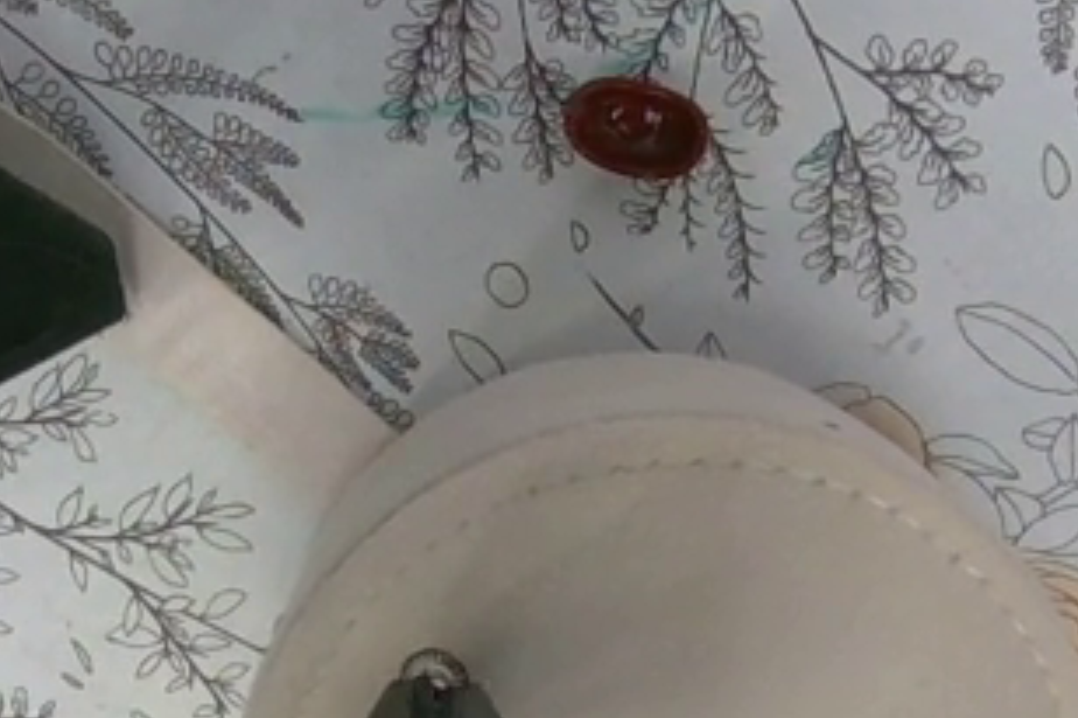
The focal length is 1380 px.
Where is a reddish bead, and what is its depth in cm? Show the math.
Pixel: (631, 127)
Edge pixels: (564, 108), (706, 148)
Apparent span = sqrt((706 - 564)^2 + (148 - 108)^2) = 148 px
Physical span ≈ 1.9 cm
Distance = focal length * physical span / apparent span = 1380 * 1.9 / 148 = 17.7 cm
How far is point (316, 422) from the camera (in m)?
0.197
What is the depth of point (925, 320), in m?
0.189
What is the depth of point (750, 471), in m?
0.147
